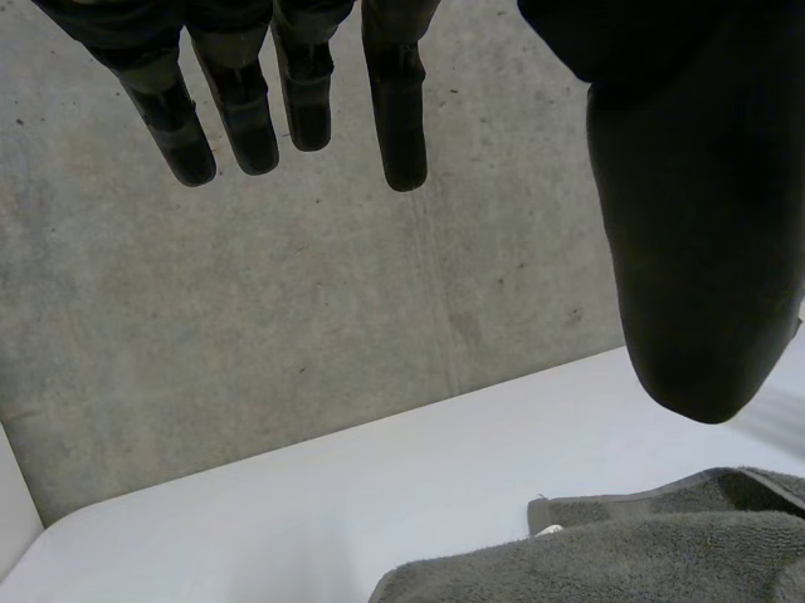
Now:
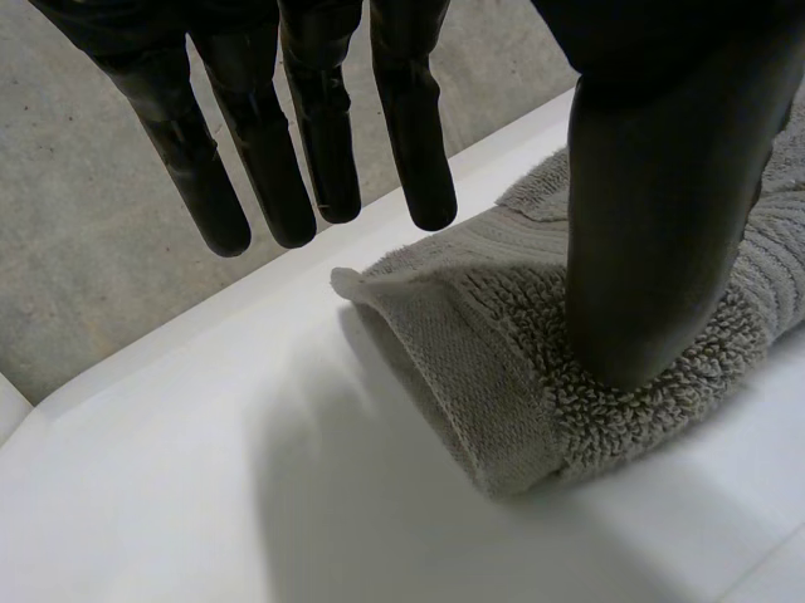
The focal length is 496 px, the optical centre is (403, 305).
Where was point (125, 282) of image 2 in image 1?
[151, 441]
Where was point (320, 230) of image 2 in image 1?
[319, 435]
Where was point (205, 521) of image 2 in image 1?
out of view
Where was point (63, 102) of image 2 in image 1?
[155, 303]
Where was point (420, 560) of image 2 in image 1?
out of view
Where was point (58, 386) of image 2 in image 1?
[68, 510]
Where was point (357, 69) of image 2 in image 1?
[387, 319]
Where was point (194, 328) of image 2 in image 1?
[189, 506]
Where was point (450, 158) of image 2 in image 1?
[445, 401]
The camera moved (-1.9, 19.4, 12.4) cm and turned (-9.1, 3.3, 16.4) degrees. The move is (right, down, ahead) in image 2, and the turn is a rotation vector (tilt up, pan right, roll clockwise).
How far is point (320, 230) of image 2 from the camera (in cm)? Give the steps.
In image 1: (319, 435)
Lens distortion: small
Without the rotation = (319, 435) rotated by (9.1, -3.3, -16.4) degrees = (321, 377)
Parallax in y = 377 − 230 = 147 px
Pixels from centre = 377 − 305 = 72 px
Depth = (focal length × move down − pixels from centre × move ahead) / parallax = (496 × 19.4 − 72 × 12.4) / 147 = (9622.4 − 892.8) / 147 = 8729.6 / 147 = 59.4 cm
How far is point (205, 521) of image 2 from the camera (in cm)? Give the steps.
In image 1: out of view, so can't triangulate
Depth by eye ≈ 25.3 cm
